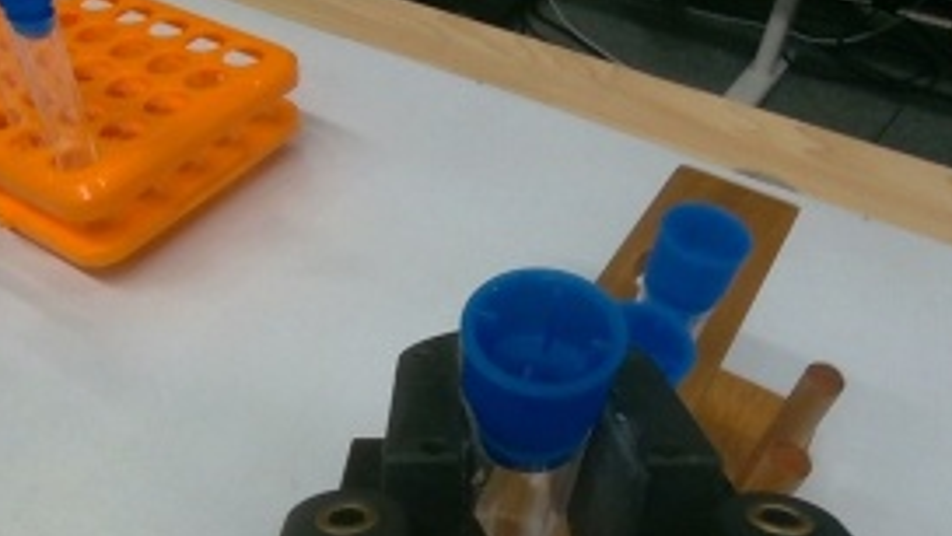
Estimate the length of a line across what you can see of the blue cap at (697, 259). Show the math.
Physical span ≈ 1.3 cm
Edge pixels: (660, 241), (728, 275)
Span in pixels = √((728 − 660)² + (275 − 241)²) = 76 px
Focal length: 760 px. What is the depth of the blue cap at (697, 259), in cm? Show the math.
Depth = focal length × physical span ÷ span in pixels = 760 × 1.3 ÷ 76 = 13.0 cm
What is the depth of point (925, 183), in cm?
38.8
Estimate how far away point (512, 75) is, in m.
0.450
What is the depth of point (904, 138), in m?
1.496
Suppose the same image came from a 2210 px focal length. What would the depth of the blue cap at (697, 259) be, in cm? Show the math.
Depth = focal length × physical span ÷ span in pixels = 2210 × 1.3 ÷ 76 = 37.8 cm
